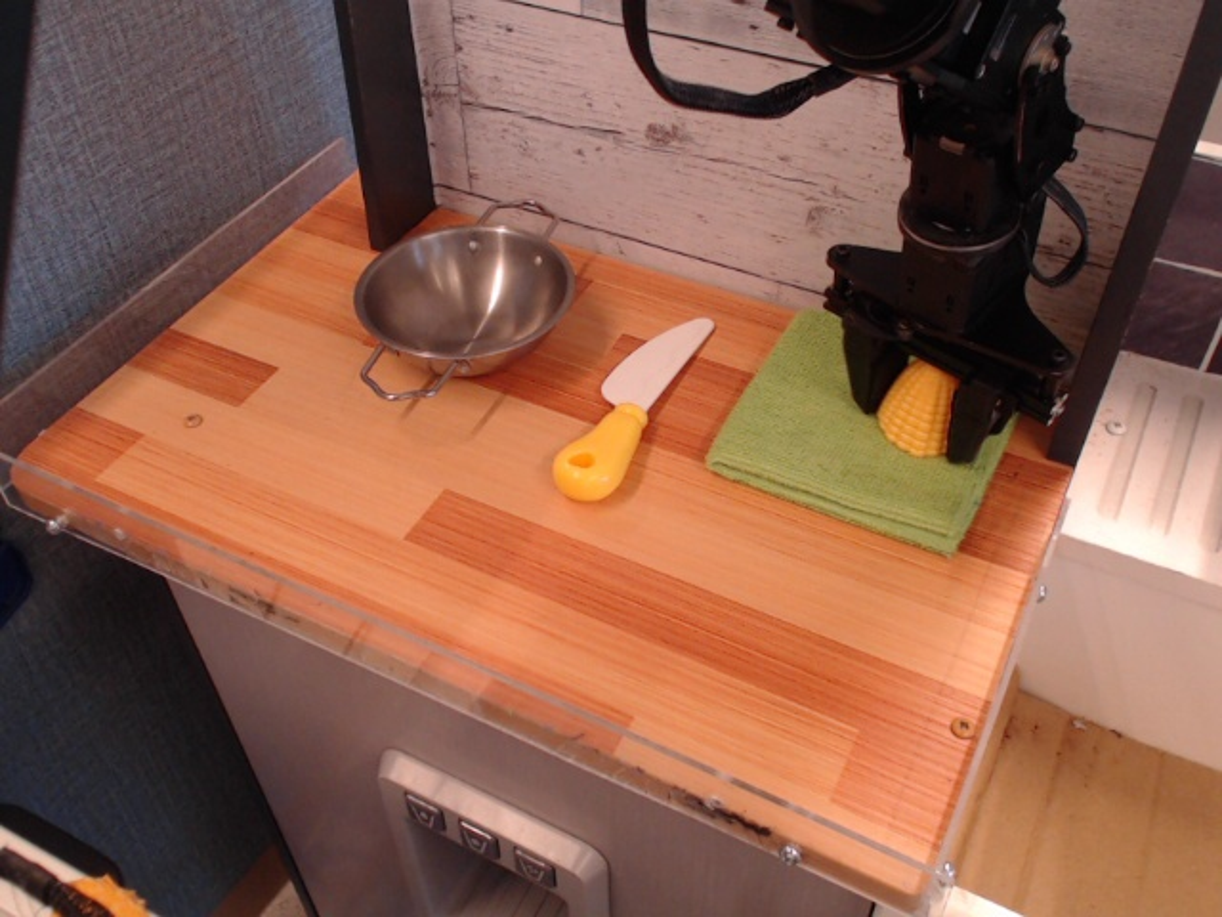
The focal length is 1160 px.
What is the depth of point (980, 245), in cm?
38.1
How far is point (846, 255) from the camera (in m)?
0.450
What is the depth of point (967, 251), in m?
0.381
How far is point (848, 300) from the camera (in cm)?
46.0
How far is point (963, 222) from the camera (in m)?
0.381
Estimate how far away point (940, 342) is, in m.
0.441
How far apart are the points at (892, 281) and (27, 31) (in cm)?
35.7
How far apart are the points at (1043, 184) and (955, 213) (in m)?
0.029
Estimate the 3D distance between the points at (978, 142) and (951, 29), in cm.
9.3
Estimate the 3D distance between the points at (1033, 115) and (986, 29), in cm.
3.9
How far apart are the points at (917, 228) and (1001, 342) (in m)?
0.056
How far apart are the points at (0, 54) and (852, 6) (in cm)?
18.3
